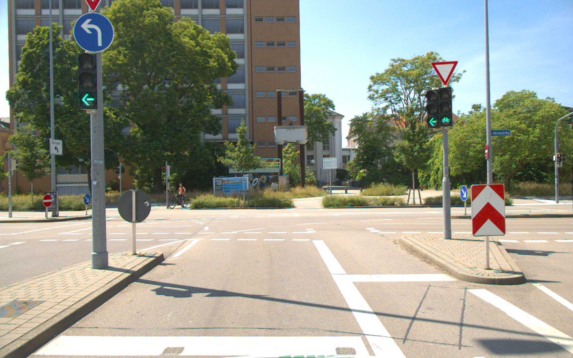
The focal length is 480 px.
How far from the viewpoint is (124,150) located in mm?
43793

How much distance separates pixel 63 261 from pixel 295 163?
53203 millimetres

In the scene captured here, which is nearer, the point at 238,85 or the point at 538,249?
the point at 538,249

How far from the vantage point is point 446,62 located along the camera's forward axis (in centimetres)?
1048

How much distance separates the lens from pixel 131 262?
311 inches

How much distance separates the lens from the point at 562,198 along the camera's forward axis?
113ft

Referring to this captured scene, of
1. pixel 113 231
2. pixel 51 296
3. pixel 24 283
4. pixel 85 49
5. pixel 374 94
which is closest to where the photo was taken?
pixel 51 296

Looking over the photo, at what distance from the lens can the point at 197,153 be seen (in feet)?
155

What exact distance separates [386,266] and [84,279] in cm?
473

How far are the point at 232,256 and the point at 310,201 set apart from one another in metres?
29.5

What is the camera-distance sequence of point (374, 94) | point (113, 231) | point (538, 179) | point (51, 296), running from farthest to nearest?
point (374, 94) → point (538, 179) → point (113, 231) → point (51, 296)

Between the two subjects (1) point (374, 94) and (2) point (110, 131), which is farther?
(1) point (374, 94)

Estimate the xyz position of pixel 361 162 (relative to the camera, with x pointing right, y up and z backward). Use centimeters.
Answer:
(1065, 193, -7333)

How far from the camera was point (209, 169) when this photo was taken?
52884mm

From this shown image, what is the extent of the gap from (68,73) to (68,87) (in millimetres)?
1203

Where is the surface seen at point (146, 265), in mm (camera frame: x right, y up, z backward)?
(-2342, -1386, -7827)

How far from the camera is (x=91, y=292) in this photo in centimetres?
587

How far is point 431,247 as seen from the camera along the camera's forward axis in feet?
30.9

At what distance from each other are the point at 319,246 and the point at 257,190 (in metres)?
34.3

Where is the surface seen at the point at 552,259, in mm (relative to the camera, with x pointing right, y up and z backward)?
(4749, -1438, -8754)

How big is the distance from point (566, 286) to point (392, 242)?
15.1ft

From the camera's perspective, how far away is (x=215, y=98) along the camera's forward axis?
52.8m

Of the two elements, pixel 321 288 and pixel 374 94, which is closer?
pixel 321 288
